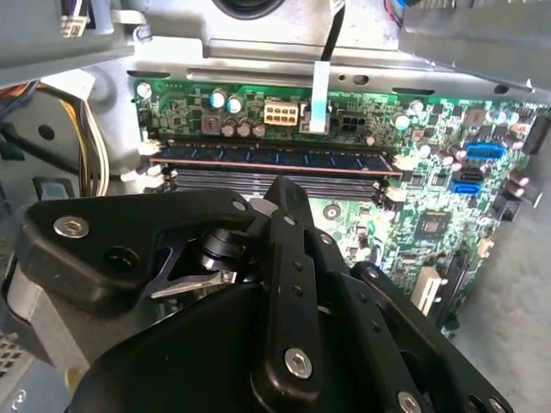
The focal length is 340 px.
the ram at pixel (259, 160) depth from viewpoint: 185 millimetres
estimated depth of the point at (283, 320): 70 millimetres
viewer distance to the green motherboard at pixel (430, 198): 228 millimetres
